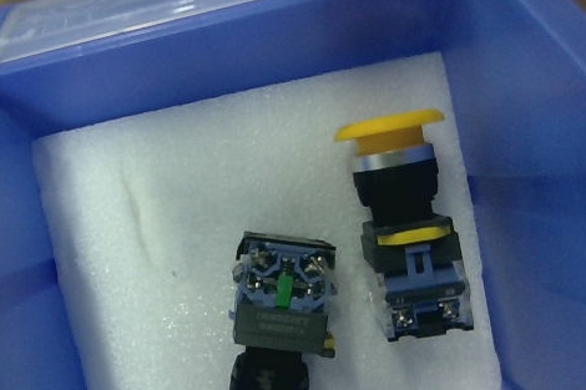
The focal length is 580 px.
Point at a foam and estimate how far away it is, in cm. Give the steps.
Location: (153, 196)
Edges: (80, 350), (481, 269)
Span in the image = √((481 − 80)² + (350 − 269)²) = 409 px
Real span ≈ 16.8 cm
Distance from the camera = focal length × real span / span in the image = 580 × 16.8 / 409 = 23.8 cm
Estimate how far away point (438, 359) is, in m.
0.231
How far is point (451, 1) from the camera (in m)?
0.203
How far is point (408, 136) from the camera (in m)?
0.200
